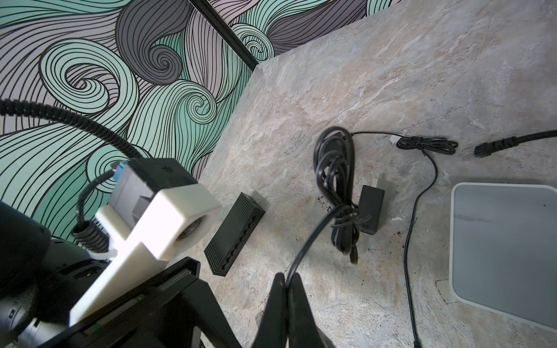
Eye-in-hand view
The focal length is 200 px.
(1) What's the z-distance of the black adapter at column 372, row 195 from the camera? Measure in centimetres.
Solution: 26.1 centimetres
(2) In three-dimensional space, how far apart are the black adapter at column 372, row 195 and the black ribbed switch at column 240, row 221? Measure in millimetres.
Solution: 242 millimetres
